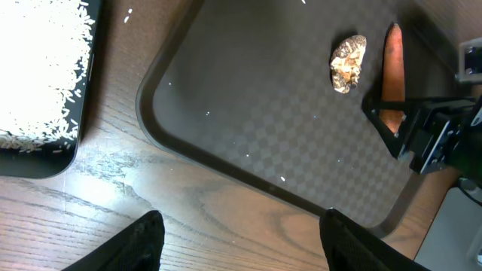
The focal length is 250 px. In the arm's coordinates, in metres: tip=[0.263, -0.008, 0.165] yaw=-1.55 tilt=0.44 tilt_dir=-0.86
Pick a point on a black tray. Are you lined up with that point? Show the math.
Black tray: at (41, 164)
Where the gripper would land: (185, 139)
Gap right in the picture ≈ -0.122 m
Gap up in the picture ≈ -0.011 m
Picture right, in the arm's axes = (cos(yaw), sin(yaw)) = (cos(-1.55), sin(-1.55)) = (0.021, -1.000)
Picture up, in the arm's axes = (-sin(yaw), cos(yaw)) = (1.000, 0.021)
Move = gap right * picture right + gap up * picture up = -0.122 * (0.021, -1.000) + (-0.011) * (1.000, 0.021) = (-0.014, 0.122) m
Goal = tip + move = (0.263, -0.008) + (-0.014, 0.122) = (0.249, 0.114) m
Length of the move = sqrt((-0.014)^2 + 0.122^2) = 0.123 m
Lined up (within 0.02 m)? 0.123 >= 0.02, so no
